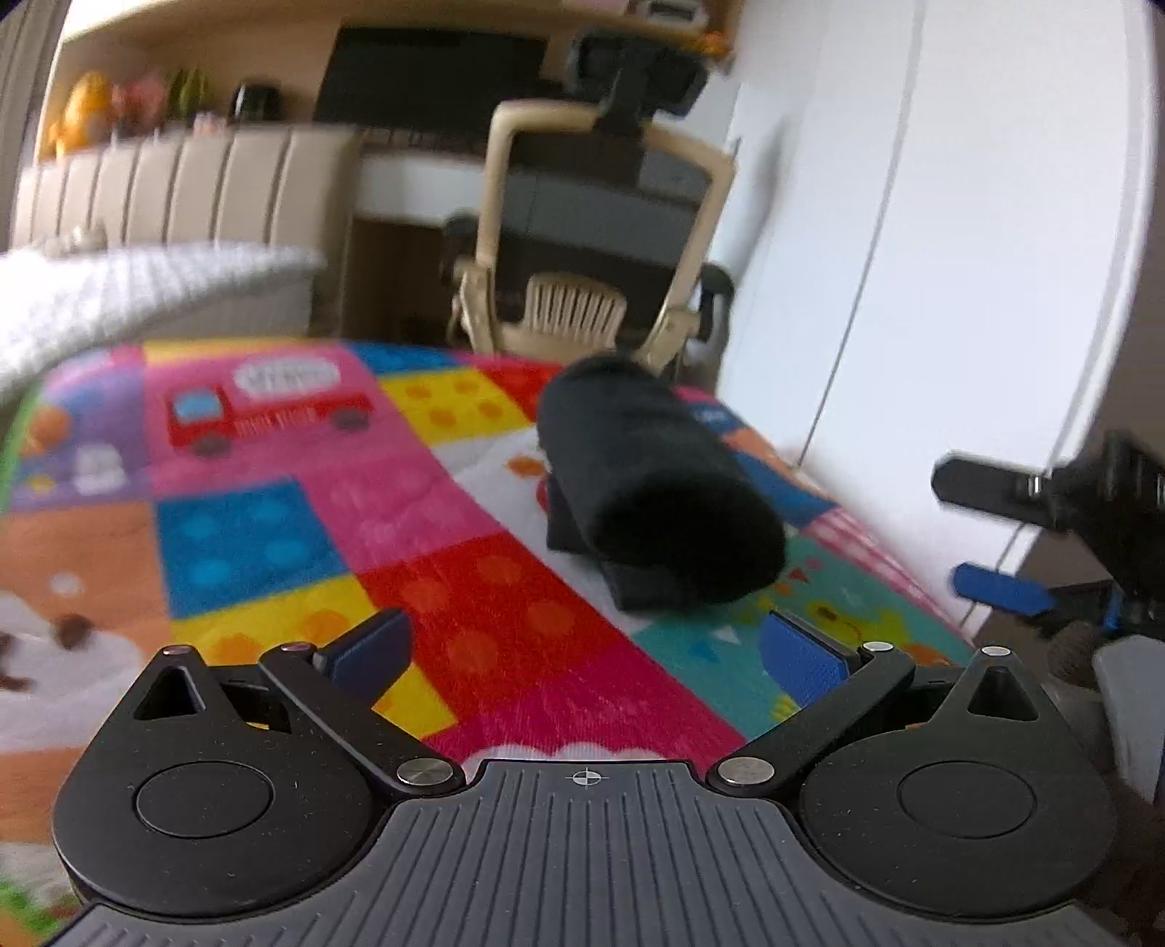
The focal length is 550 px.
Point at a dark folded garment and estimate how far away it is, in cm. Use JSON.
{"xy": [656, 489], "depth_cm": 24.9}
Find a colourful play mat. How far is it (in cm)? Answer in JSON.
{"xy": [292, 511], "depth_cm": 27.4}
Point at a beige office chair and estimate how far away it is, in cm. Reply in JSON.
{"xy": [590, 241], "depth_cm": 100.6}
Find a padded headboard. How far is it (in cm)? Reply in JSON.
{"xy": [183, 197], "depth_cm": 101.5}
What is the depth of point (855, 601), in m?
0.316
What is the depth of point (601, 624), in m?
0.260
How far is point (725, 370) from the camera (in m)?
1.070
